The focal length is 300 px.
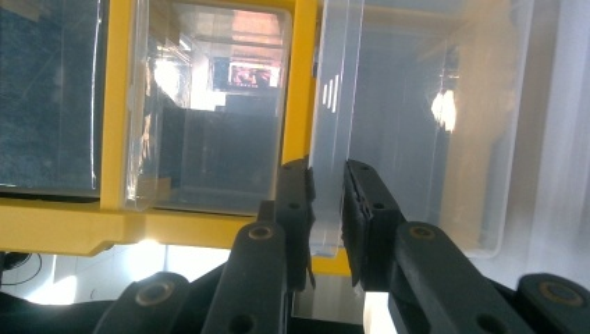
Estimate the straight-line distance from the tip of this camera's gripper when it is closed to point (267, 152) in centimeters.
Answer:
6.5

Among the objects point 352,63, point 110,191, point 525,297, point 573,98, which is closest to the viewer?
point 525,297

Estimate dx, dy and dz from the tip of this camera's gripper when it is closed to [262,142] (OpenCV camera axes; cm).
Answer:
(-2.8, -2.1, 5.8)

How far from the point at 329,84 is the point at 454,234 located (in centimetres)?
12.8

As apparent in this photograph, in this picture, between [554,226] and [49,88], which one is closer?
[554,226]

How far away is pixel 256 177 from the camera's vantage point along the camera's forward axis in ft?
0.563

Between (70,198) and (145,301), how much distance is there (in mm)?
143

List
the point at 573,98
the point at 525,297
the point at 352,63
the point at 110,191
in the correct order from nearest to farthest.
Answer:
the point at 525,297, the point at 352,63, the point at 573,98, the point at 110,191

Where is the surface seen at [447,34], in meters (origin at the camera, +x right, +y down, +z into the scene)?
(0.084, -0.074, 0.166)

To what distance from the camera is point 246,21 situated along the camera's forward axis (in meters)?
0.166

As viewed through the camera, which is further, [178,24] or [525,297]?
[178,24]

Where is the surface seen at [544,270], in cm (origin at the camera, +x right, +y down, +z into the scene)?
(11.1, 4.6, 13.3)

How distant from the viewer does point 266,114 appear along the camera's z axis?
0.171m

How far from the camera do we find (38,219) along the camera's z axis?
0.153 m

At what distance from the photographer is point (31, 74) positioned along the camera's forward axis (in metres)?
0.161

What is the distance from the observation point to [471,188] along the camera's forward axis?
0.545 ft

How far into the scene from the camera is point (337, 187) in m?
0.097

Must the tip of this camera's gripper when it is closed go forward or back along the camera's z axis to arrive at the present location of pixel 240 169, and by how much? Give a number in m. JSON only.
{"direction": "forward", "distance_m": 0.058}

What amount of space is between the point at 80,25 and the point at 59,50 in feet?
0.058

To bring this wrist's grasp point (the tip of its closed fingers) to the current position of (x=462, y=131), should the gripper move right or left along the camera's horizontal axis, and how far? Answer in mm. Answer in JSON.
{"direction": "right", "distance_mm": 83}

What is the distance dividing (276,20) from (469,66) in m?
0.108

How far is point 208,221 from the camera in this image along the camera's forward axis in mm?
160

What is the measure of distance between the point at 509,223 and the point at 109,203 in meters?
0.208

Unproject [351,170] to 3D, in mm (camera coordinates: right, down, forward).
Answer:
(17, 1, 94)

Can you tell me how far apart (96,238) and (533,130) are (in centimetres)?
22.4

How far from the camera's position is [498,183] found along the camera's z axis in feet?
0.527

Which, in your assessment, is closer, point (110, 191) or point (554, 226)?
point (554, 226)
